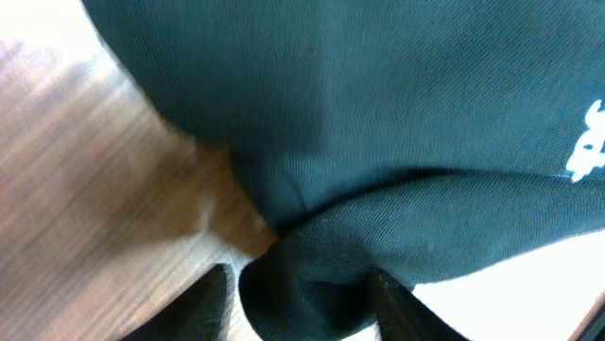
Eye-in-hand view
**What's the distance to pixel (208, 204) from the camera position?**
109 mm

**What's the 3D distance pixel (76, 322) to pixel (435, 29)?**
147 mm

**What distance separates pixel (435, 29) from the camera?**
85 mm

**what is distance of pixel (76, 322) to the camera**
104 mm

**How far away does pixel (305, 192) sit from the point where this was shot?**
102 mm

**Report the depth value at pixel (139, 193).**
100 mm

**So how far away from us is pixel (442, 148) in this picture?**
93 mm

